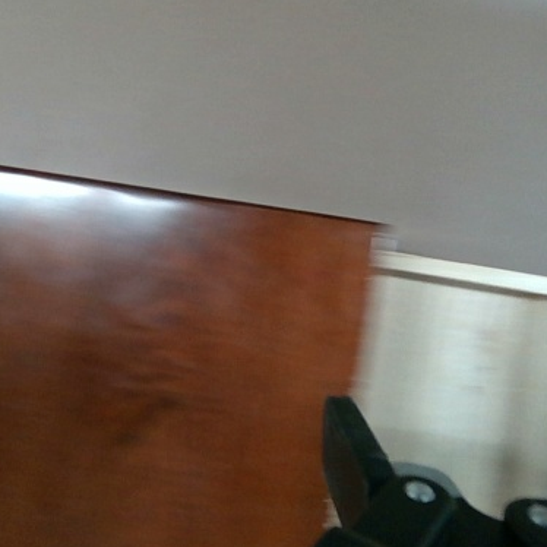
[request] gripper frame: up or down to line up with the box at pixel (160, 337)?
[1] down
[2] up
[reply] 1
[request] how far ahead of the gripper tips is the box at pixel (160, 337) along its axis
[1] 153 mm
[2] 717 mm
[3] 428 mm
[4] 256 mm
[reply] 1
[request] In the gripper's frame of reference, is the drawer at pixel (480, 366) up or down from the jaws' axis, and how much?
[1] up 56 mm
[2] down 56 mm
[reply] 2
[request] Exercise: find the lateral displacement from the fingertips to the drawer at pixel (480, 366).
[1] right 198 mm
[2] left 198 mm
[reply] 1
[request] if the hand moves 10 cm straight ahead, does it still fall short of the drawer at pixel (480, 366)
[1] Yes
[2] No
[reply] 1
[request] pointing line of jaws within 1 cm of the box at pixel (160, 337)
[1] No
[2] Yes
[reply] 1
